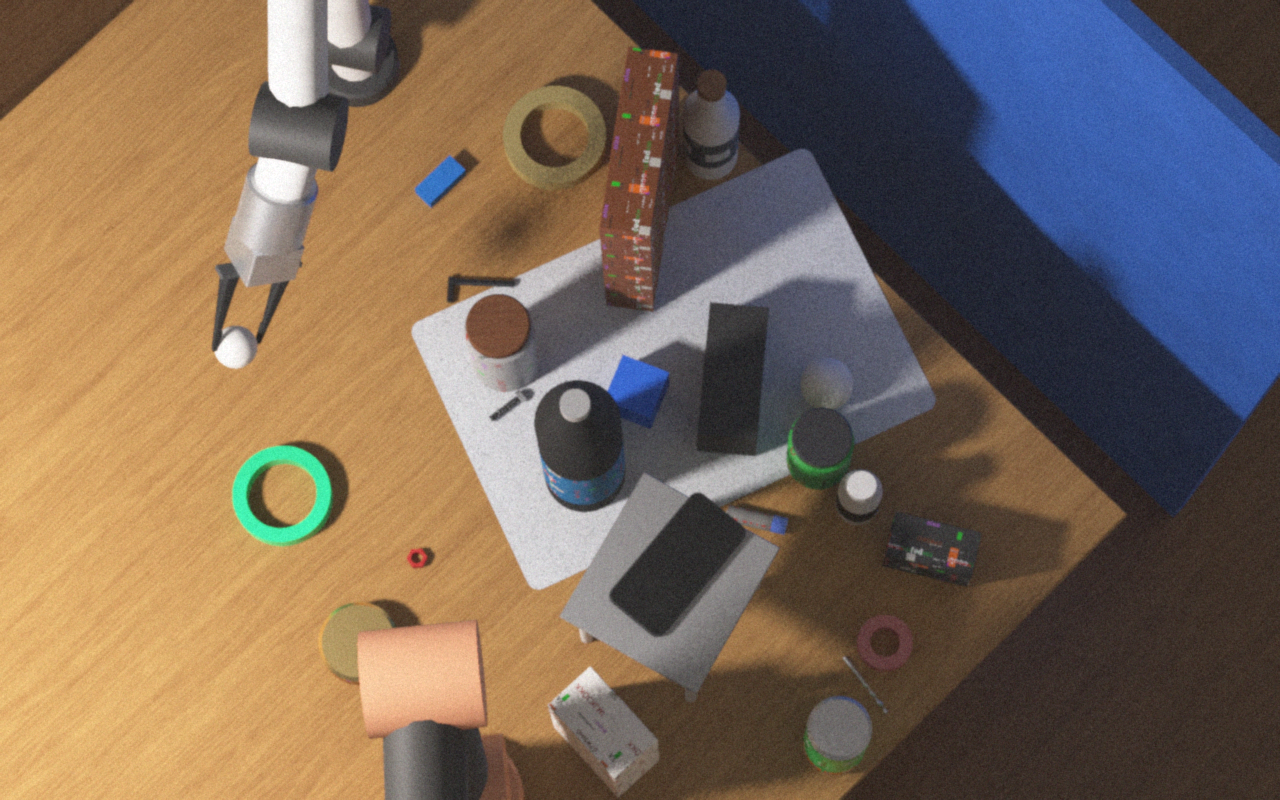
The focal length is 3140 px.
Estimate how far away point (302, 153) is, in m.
2.91
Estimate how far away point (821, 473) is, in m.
3.30
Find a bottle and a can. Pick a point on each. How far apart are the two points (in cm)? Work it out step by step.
Bottle: pixel (858, 497), depth ≈ 328.1 cm
Can: pixel (837, 735), depth ≈ 319.5 cm
Gap across the image ≈ 24.1 cm
Depth gap = 328.1 − 319.5 = 8.6 cm
Total distance = √(gap across the image² + depth gap²) = √(24.1² + 8.6²) = 25.6 cm
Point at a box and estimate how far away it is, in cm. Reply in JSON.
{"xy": [640, 179], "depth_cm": 316.5}
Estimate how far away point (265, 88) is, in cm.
291.3
